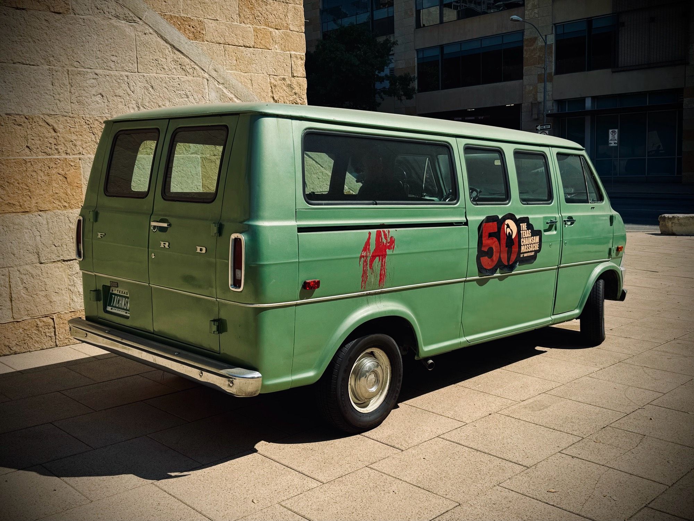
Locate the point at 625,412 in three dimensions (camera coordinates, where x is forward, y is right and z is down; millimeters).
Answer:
(4863, 2032, 1108)

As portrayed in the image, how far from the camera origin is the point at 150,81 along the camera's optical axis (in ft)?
23.8

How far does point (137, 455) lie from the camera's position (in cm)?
412

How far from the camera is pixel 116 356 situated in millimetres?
6395

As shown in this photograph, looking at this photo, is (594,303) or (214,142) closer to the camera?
(214,142)

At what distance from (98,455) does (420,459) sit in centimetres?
198

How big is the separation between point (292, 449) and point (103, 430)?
4.36ft

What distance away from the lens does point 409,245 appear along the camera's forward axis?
4.65 meters

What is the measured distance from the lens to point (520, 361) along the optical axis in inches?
248

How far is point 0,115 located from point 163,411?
331 centimetres

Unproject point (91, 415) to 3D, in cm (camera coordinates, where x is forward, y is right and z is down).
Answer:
(479, -184, 112)

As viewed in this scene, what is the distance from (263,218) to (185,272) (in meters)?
0.71

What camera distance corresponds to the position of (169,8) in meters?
7.75

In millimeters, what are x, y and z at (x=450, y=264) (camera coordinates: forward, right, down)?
(4965, 769, 32)

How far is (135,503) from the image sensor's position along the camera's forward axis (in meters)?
3.52

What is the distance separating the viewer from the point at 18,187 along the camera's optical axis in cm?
626

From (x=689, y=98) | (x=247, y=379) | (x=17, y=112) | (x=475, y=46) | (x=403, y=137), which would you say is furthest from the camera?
(x=475, y=46)

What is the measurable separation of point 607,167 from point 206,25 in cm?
3289

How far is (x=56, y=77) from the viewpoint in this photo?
6.51 metres

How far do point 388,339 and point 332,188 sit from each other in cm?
110

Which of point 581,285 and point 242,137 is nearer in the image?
point 242,137

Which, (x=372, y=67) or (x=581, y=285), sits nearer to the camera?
(x=581, y=285)

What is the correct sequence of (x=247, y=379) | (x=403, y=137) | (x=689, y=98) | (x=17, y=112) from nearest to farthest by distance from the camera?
(x=247, y=379) < (x=403, y=137) < (x=17, y=112) < (x=689, y=98)
